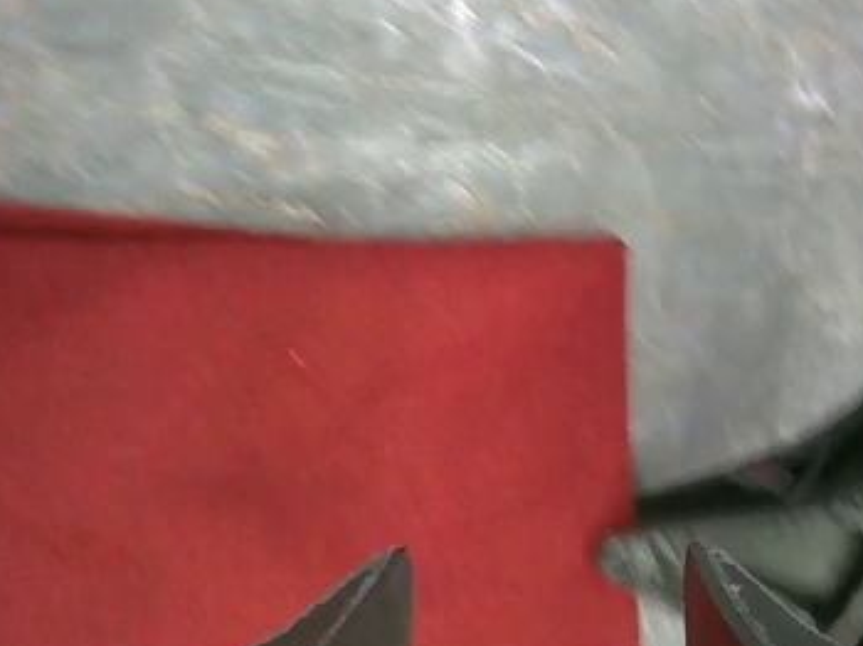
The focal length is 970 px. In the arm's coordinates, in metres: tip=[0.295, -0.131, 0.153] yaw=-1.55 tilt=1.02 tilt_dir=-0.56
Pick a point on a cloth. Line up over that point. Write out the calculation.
Cloth: pixel (75, 452)
Going straight down, the gripper lands at: (198, 489)
Gap right in the image ≈ -0.030 m
Gap up in the image ≈ 0.012 m
Image right, in the arm's axes = (cos(yaw), sin(yaw)) = (cos(-1.55), sin(-1.55)) = (0.021, -1.000)
Image up, in the arm's axes = (-sin(yaw), cos(yaw)) = (1.000, 0.021)
Move = gap right × image right + gap up × image up = -0.030 × (0.021, -1.000) + 0.012 × (1.000, 0.021) = (0.011, 0.030) m
Target = tip + move = (0.295, -0.131) + (0.011, 0.030) = (0.306, -0.101) m
Distance to move = √(0.011² + 0.030²) = 0.032 m
Already lined up (within 0.02 m)? 0.032 ≥ 0.02, so no
